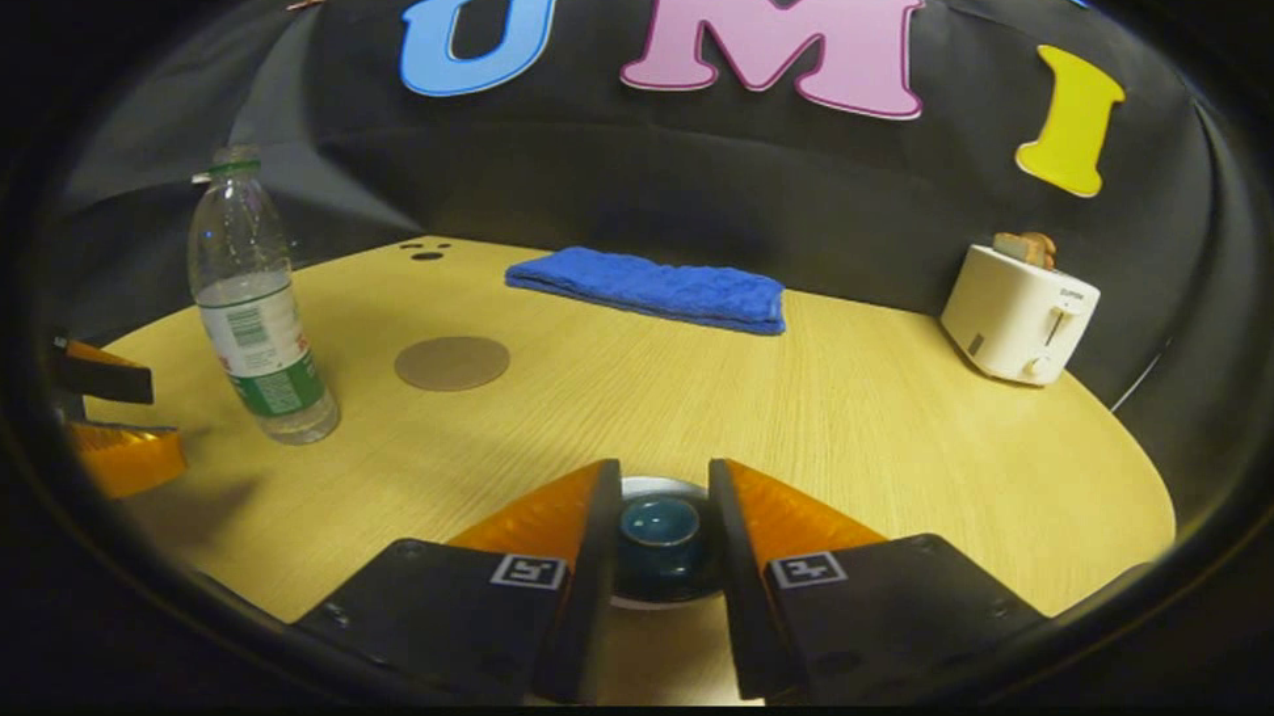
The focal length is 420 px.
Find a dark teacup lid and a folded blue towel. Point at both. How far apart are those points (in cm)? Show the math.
Dark teacup lid: pixel (660, 523), depth: about 11.1 cm
Folded blue towel: pixel (650, 290), depth: about 54.3 cm
Difference across the image: about 10.9 cm
Depth difference = 54.3 - 11.1 = 43.2 cm
Straight-line distance = sqrt(difference across the image^2 + depth difference^2) = sqrt(10.9^2 + 43.2^2) = 44.6 cm
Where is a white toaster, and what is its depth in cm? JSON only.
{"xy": [1017, 312], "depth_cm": 36.6}
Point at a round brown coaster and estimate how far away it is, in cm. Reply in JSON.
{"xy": [453, 362], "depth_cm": 35.1}
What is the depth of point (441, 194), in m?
0.711
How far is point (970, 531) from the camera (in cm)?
19.0
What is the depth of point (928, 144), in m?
0.448
